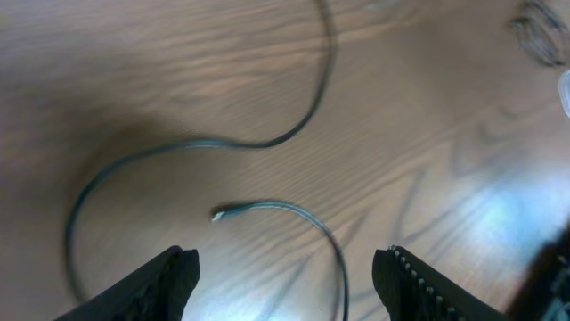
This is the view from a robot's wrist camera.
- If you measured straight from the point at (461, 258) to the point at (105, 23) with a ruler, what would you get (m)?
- ~0.453 m
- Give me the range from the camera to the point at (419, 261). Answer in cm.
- ~8.1 cm
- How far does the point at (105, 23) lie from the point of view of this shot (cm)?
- ~26.9 cm
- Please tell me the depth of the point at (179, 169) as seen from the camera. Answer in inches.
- ~10.0 in
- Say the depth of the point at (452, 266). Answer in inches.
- ~13.0 in
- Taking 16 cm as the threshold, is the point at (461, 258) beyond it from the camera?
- yes
